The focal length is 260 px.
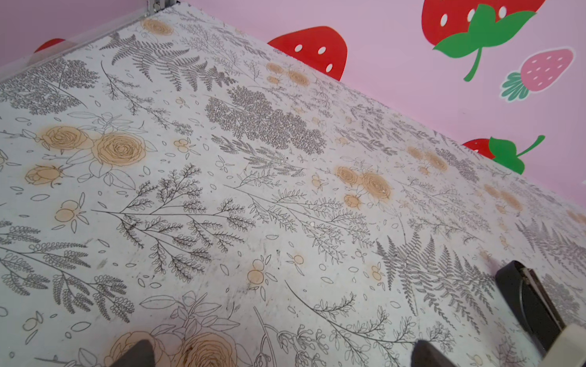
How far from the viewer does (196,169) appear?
244 millimetres

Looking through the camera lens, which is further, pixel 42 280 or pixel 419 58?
pixel 419 58

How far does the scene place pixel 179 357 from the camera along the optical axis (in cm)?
14.8

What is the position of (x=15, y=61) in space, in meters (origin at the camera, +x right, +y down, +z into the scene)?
(-0.307, -0.126, 0.290)

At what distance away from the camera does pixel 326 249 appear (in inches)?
9.49

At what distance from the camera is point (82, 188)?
193 millimetres

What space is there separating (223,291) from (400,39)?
0.493 metres

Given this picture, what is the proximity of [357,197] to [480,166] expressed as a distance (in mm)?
336

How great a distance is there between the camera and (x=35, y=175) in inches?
7.29

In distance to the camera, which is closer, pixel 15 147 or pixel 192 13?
pixel 15 147

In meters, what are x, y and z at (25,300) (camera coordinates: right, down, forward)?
(-0.150, 0.062, 0.138)

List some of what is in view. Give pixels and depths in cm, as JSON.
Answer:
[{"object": "beige-ended small stapler", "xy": [566, 356], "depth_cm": 19.3}, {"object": "black stapler", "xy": [529, 303], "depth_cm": 27.0}]

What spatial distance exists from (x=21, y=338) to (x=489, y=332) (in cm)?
36.1

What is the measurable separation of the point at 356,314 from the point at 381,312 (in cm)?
2.7

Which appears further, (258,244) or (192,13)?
(192,13)

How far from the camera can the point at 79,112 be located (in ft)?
0.776

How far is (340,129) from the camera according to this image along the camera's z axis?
39.3 centimetres

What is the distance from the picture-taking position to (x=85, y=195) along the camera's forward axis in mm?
189
